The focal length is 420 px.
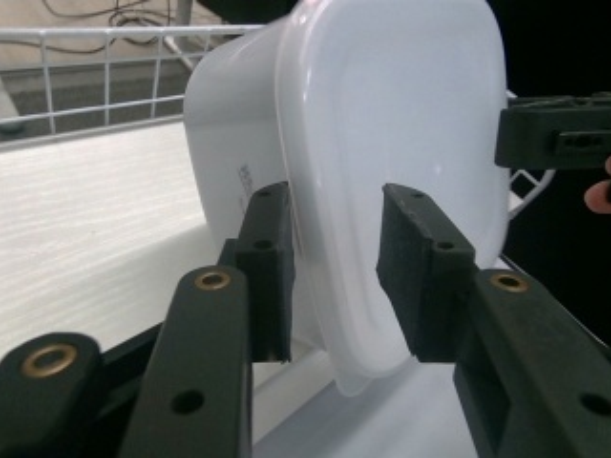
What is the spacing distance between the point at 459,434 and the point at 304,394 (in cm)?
16.1

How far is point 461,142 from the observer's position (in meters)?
0.22

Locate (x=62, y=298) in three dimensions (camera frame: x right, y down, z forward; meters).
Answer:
(-0.199, 0.057, 0.338)

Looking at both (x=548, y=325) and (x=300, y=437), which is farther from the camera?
(x=300, y=437)

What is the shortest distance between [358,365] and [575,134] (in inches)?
5.23

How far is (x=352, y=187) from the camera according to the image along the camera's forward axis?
0.17 metres

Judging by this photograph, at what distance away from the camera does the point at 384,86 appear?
180 mm

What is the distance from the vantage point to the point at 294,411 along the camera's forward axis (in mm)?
340

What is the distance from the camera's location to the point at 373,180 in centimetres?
18.0

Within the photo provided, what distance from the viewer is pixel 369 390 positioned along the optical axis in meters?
0.39

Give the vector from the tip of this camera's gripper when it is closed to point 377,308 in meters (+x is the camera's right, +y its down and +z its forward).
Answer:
(0.020, 0.033, 0.070)

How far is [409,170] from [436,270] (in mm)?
123

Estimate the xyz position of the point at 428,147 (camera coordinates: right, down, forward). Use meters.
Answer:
(0.061, -0.040, 0.206)

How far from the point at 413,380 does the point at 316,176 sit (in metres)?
0.33

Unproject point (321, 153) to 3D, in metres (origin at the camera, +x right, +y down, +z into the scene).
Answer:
(0.006, -0.028, 0.155)

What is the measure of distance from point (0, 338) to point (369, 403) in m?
0.30

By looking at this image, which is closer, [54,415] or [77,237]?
[54,415]

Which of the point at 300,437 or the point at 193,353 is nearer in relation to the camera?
the point at 193,353

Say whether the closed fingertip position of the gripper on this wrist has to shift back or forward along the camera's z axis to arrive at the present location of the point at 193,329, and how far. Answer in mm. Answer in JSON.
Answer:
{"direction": "back", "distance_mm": 47}

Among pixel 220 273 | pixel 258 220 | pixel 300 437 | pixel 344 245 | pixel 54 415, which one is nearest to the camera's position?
pixel 54 415

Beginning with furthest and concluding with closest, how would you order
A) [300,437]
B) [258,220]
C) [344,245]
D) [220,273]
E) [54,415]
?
1. [300,437]
2. [344,245]
3. [258,220]
4. [220,273]
5. [54,415]

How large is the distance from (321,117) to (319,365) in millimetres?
275

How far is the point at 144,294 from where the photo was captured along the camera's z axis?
1.189 feet

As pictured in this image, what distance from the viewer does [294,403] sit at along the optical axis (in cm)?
34.4

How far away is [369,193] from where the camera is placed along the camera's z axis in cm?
17.8

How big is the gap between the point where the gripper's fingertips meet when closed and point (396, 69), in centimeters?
10.6

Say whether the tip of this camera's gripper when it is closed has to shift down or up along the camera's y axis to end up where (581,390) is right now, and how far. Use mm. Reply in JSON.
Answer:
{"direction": "down", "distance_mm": 19}
